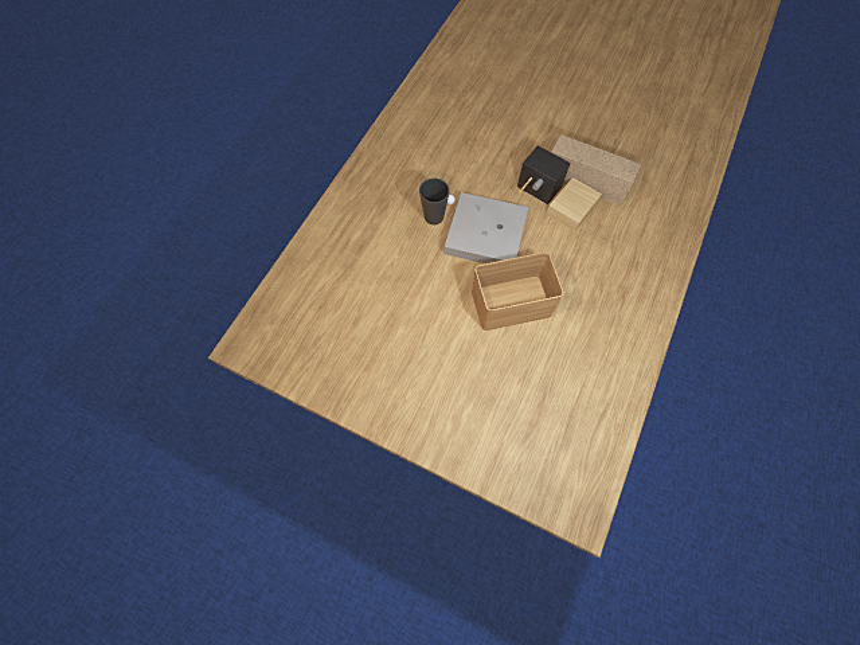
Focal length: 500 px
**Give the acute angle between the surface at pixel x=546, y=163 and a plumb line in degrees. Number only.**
90

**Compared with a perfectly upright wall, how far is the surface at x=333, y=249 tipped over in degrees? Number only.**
90

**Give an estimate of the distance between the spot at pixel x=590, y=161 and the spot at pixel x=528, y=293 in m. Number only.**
0.34

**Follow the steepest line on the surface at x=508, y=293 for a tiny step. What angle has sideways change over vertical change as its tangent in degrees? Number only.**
90

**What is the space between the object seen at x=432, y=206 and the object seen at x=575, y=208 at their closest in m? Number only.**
0.24

